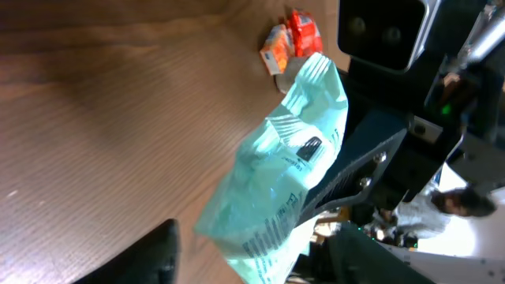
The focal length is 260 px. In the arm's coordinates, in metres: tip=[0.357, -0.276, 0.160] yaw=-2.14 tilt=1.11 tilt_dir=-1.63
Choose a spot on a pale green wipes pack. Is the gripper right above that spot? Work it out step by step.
Pale green wipes pack: pixel (288, 152)
Going straight down, the gripper lands at: (45, 188)
Offset right in the picture ≈ -0.003 m
Offset up in the picture ≈ 0.030 m
Picture right, in the arm's axes = (cos(yaw), sin(yaw)) = (cos(-2.14), sin(-2.14)) = (-0.539, -0.842)
Picture up, in the arm's axes = (-sin(yaw), cos(yaw)) = (0.842, -0.539)
Move = offset right · picture right + offset up · picture up = -0.003 · (-0.539, -0.842) + 0.030 · (0.842, -0.539) = (0.027, -0.014) m
New position = tip + move = (0.357, -0.276) + (0.027, -0.014) = (0.384, -0.290) m
Distance to move = √(0.027² + (-0.014)²) = 0.030 m
Lined up (within 0.02 m)? 0.030 ≥ 0.02, so no
